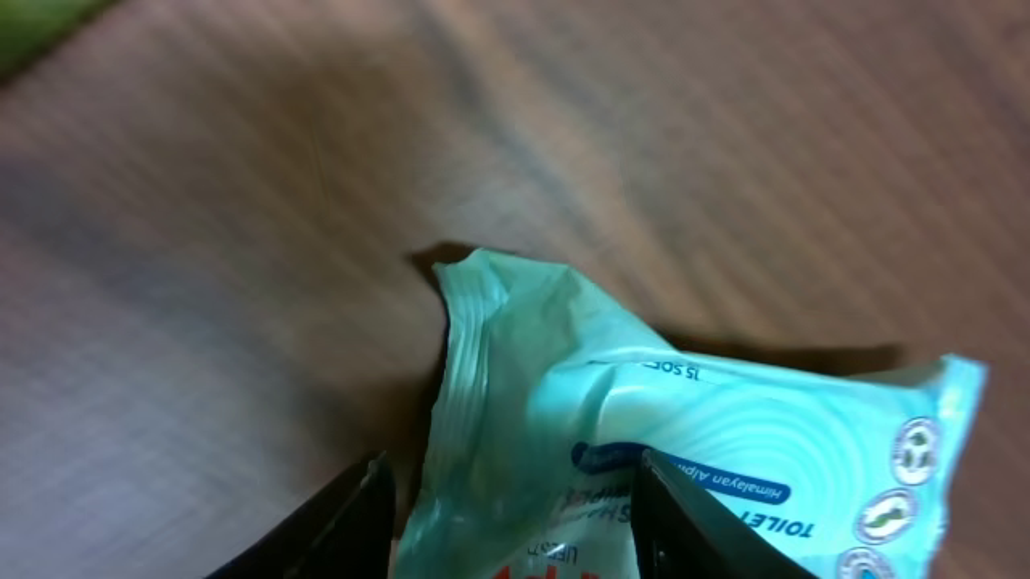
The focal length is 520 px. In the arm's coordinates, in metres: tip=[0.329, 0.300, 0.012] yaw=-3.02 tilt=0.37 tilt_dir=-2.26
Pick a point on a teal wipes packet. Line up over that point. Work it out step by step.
Teal wipes packet: at (644, 435)
Where the gripper would land: (503, 467)
Error right in the image ≈ 0.026 m
Error up in the image ≈ 0.006 m
Image right, in the arm's axes = (cos(yaw), sin(yaw)) = (cos(-3.02), sin(-3.02)) = (-0.993, -0.121)
Image up, in the arm's axes = (-sin(yaw), cos(yaw)) = (0.121, -0.993)
Move = error right * image right + error up * image up = 0.026 * (-0.993, -0.121) + 0.006 * (0.121, -0.993) = (-0.025, -0.009) m
New position = tip + move = (0.329, 0.300) + (-0.025, -0.009) = (0.304, 0.291) m
Length of the move = sqrt((-0.025)^2 + (-0.009)^2) = 0.027 m
Already lined up (within 0.02 m)? 0.027 >= 0.02, so no
